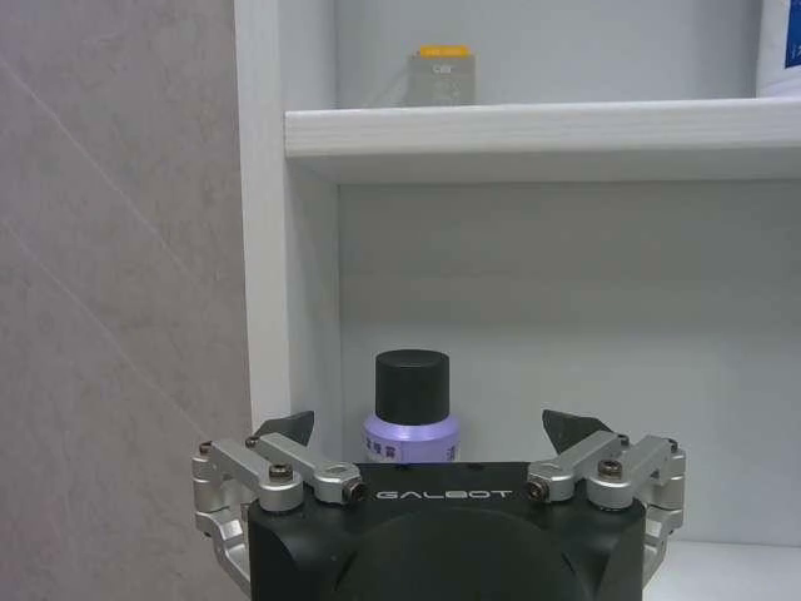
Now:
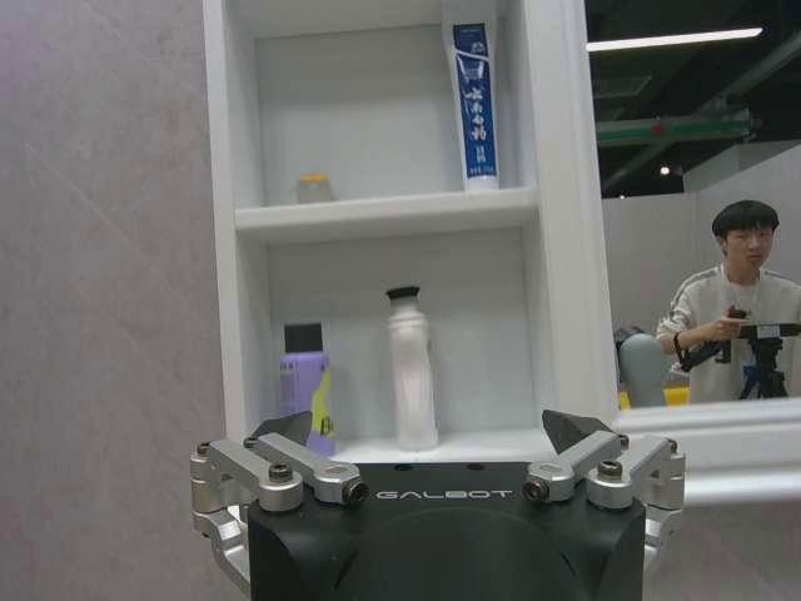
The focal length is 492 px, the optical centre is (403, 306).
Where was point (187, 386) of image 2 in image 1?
[194, 413]
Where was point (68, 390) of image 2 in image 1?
[10, 400]
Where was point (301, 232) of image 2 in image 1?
[415, 170]
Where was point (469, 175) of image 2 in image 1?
[788, 64]
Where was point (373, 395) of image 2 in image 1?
[505, 460]
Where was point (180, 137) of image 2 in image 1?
out of view
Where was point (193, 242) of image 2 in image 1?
[206, 171]
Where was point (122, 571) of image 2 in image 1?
out of view
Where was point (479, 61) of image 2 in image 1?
out of view
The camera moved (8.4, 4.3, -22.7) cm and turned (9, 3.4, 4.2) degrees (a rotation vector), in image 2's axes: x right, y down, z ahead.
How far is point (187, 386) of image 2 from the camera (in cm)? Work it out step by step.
Match in image 1: (194, 413)
Lens distortion: small
With the camera's turn undone = (194, 413) rotated by (-9, -3.4, -4.2) degrees = (159, 520)
Shift in y = 520 - 386 = 134 px
Pixels from centre = 520 - 306 = 214 px
Depth = (focal length * move down - pixels from centre * move ahead) / shift = (492 * 4.3 - 214 * (-22.7)) / 134 = (2115.6 - (-4857.8)) / 134 = 6973.4 / 134 = 52.0 cm
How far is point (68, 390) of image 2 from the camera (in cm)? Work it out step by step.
Match in image 1: (10, 400)
Lens distortion: small
With the camera's turn undone = (10, 400) rotated by (-9, -3.4, -4.2) degrees = (-50, 524)
Shift in y = 524 - 390 = 134 px
Pixels from centre = 524 - 306 = 218 px
Depth = (focal length * move down - pixels from centre * move ahead) / shift = (492 * 4.3 - 218 * (-22.7)) / 134 = (2115.6 - (-4948.6)) / 134 = 7064.2 / 134 = 52.7 cm
